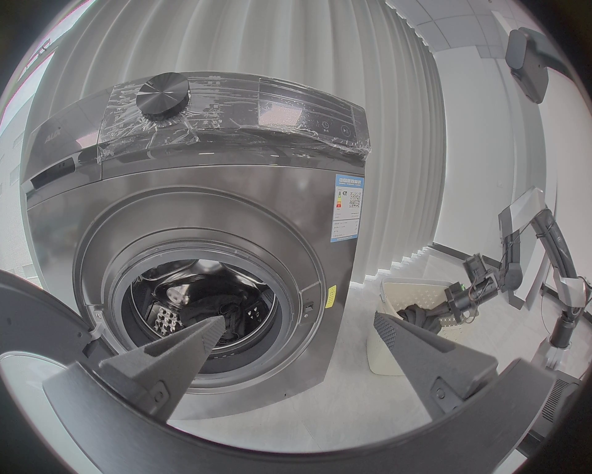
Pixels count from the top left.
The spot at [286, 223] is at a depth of 218 mm.
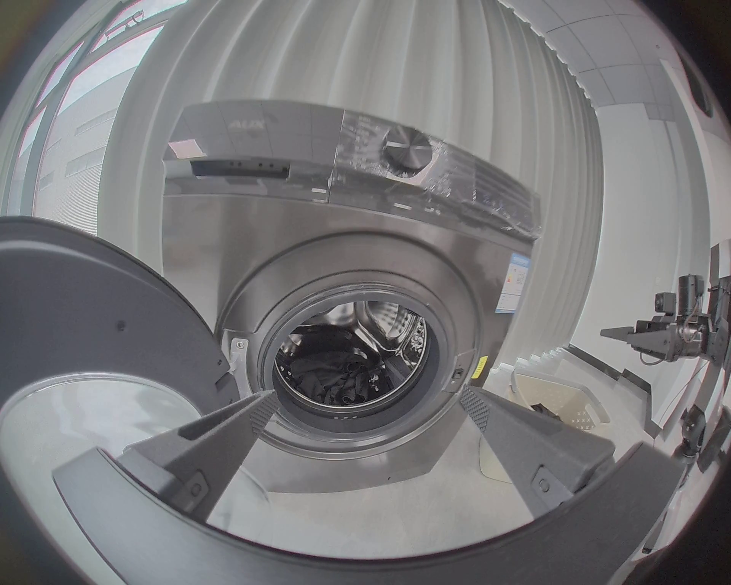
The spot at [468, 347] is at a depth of 332 mm.
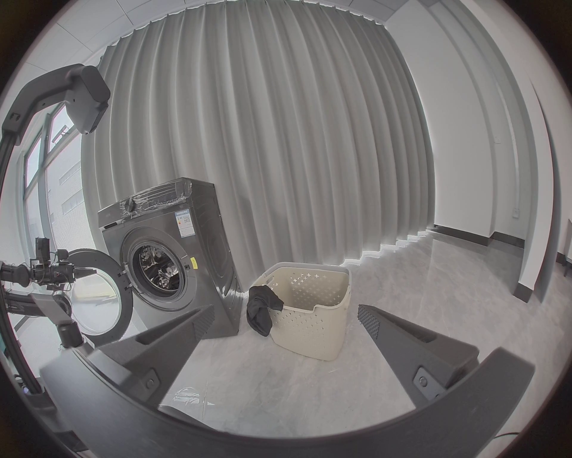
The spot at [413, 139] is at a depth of 1147 mm.
